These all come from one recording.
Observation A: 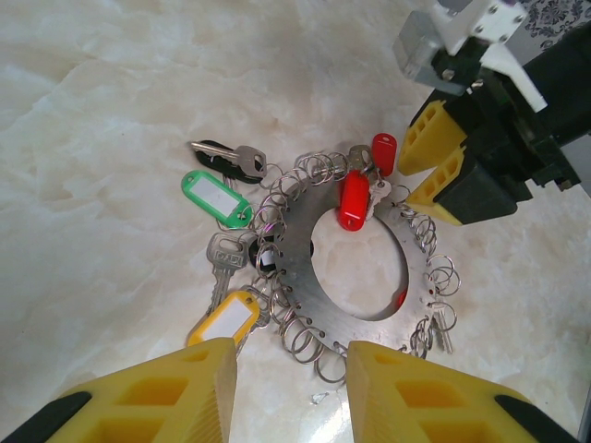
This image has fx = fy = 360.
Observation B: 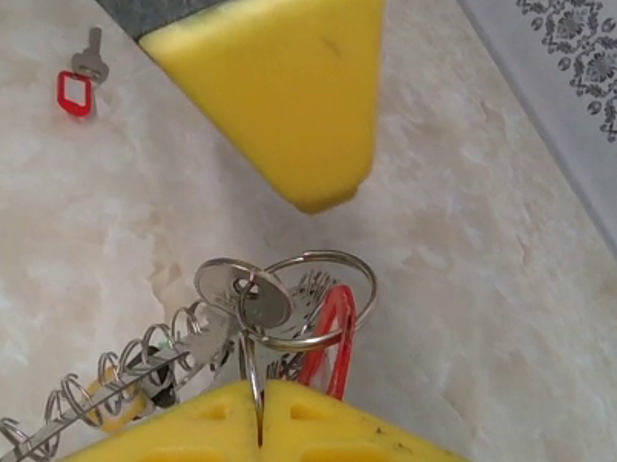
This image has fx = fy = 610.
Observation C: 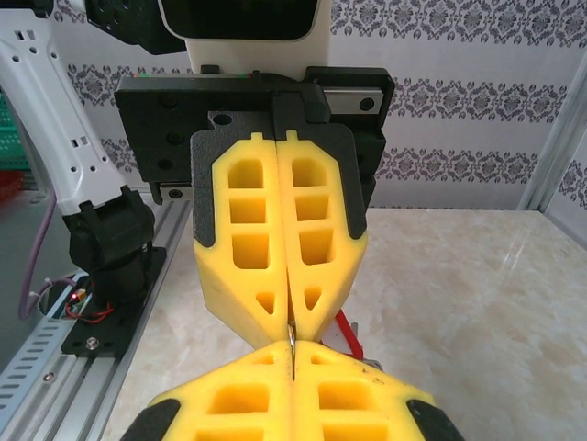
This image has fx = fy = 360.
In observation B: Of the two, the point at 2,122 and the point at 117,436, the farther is the point at 2,122.
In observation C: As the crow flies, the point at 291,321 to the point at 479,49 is 71.2 cm.
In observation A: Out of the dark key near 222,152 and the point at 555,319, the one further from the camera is the point at 555,319.
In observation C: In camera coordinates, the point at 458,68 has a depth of 64.8 cm.
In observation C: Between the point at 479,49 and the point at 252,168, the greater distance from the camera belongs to the point at 479,49.
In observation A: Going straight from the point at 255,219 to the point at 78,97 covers 12.9 cm.
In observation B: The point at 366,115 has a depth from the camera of 9.0 cm.
